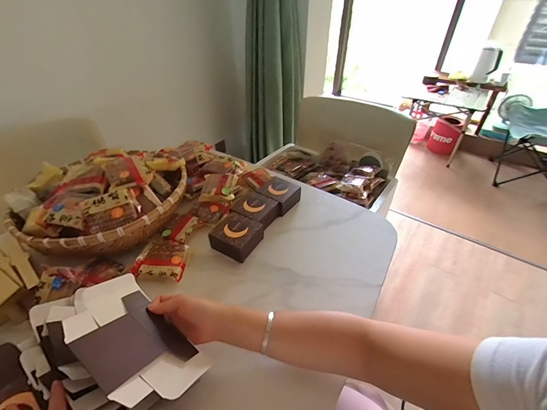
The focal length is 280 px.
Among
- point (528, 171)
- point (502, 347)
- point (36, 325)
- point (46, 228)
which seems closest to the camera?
point (502, 347)

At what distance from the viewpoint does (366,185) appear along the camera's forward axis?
35.99 inches

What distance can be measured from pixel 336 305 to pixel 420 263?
109.3cm

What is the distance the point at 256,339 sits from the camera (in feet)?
1.373

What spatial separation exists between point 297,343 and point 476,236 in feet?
6.019

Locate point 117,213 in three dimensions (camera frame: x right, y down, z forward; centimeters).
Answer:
(-29.9, 1.5, 54.2)

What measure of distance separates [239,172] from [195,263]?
11.67 inches

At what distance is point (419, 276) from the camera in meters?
1.375

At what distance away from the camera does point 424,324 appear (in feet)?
4.054

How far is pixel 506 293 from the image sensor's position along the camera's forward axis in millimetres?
1286

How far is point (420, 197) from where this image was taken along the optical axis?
1843 mm

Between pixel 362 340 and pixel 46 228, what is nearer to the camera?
pixel 362 340

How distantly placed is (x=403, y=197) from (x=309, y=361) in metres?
1.697

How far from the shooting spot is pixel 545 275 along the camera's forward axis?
1318 millimetres

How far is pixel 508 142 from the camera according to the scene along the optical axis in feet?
5.812

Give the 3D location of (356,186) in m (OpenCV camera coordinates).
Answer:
(0.255, -0.058, 0.865)

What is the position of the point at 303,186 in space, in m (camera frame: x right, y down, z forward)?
(0.081, -0.052, 0.775)

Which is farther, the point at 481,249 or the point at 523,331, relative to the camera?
the point at 481,249

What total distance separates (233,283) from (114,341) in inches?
8.98

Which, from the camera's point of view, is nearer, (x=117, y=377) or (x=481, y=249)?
(x=117, y=377)

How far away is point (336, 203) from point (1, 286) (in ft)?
2.239

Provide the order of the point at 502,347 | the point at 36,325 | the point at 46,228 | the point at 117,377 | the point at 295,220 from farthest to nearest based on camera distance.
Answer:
the point at 295,220 → the point at 46,228 → the point at 36,325 → the point at 117,377 → the point at 502,347

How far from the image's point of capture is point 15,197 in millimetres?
569
